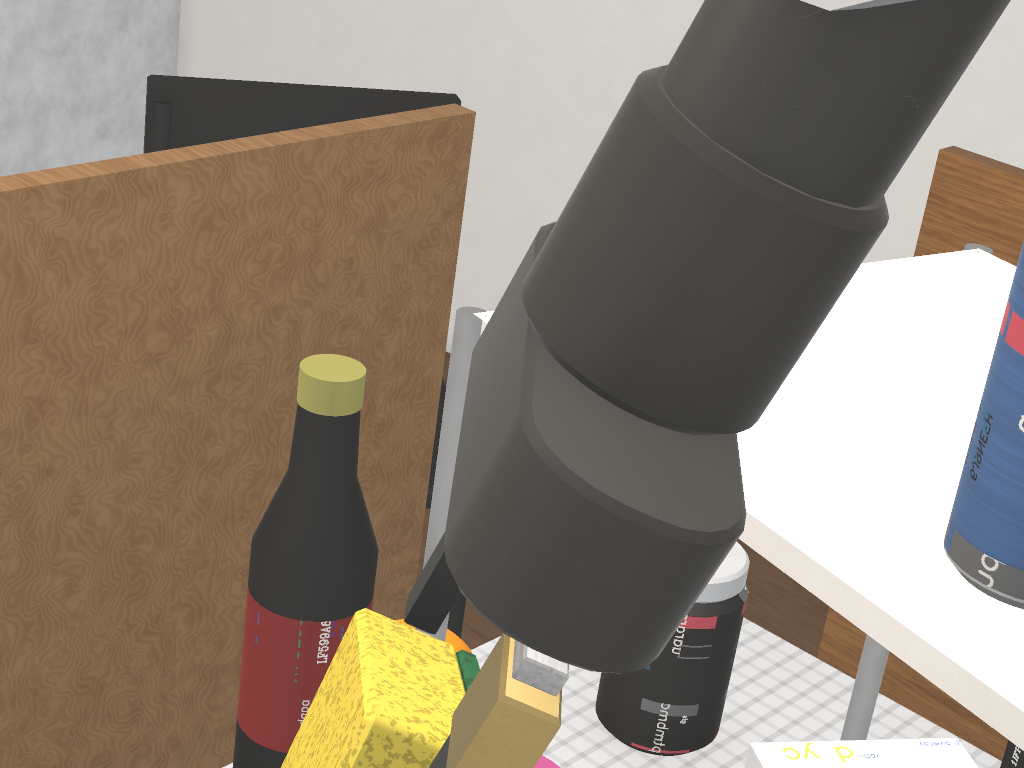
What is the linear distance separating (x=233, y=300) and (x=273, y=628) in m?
0.305

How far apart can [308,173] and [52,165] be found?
2.751 metres

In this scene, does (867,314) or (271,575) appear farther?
(271,575)

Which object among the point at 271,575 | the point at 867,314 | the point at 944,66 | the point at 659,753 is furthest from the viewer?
the point at 659,753

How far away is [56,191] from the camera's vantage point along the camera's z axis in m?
0.957

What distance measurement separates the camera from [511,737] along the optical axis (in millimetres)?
349

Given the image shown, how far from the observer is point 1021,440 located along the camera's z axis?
0.501 meters

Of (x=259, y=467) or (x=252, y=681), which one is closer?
(x=252, y=681)

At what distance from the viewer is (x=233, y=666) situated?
1.214 meters

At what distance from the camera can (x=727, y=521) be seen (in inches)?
13.68

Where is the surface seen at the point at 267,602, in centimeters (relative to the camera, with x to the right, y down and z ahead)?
(-11.4, 10.1, 83.1)

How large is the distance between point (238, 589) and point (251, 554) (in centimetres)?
35.9

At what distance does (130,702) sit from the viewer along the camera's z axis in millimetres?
1152

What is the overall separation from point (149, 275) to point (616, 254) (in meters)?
0.712

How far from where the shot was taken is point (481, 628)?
2815mm

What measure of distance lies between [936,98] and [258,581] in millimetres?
549

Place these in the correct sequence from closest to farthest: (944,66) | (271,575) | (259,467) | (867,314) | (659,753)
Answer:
(944,66)
(867,314)
(271,575)
(659,753)
(259,467)

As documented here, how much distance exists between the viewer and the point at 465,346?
2.189 feet

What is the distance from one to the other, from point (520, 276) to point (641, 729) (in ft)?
1.901

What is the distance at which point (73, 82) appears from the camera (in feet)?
12.037

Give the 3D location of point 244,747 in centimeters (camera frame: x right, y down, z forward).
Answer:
(-13.0, 17.7, 87.2)

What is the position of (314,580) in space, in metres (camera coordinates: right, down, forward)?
(-0.090, 0.090, 0.819)
